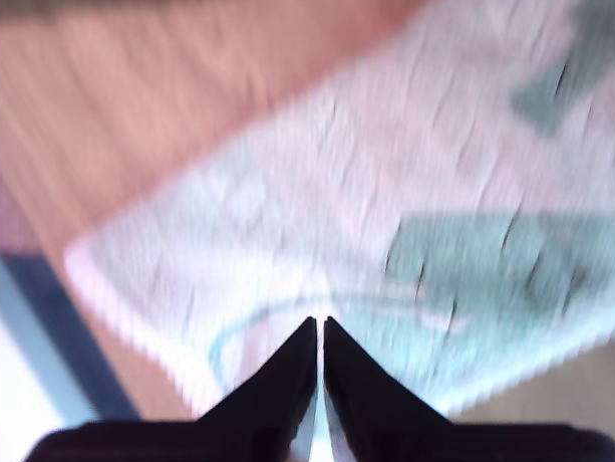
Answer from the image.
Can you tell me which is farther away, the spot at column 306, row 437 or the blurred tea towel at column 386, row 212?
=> blurred tea towel at column 386, row 212
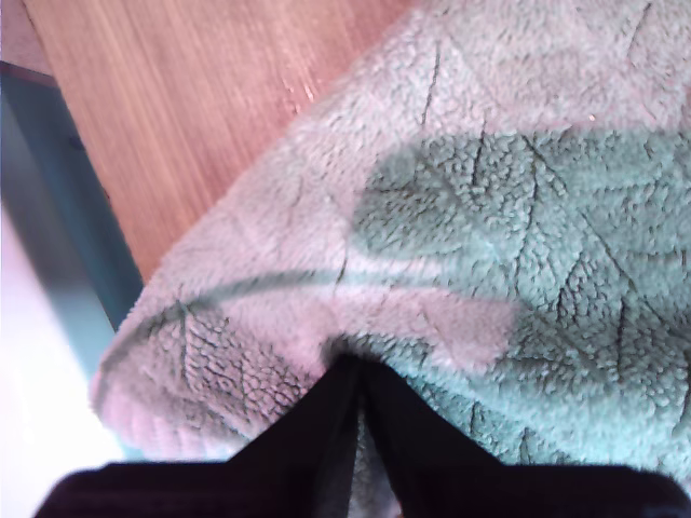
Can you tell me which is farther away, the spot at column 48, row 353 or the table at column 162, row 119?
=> spot at column 48, row 353
